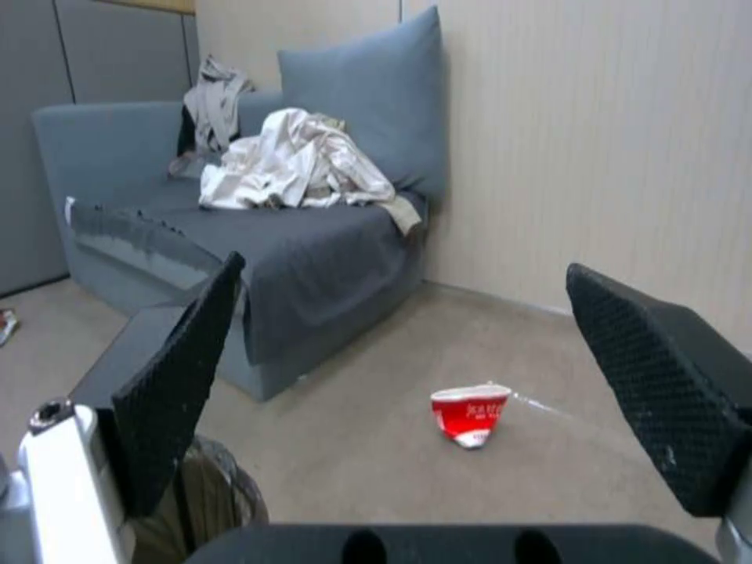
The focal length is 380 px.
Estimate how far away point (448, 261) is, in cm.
135.1
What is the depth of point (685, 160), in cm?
91.3
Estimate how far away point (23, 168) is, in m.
1.498
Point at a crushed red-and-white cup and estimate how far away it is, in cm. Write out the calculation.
Location: (466, 412)
Edges: (437, 422), (500, 413)
Size in pixels = √((500 − 437)² + (422 − 413)²) = 64 px
Physical size ≈ 12.6 cm
Depth = focal length × physical size ÷ size in pixels = 380 × 12.6 ÷ 64 = 74.8 cm
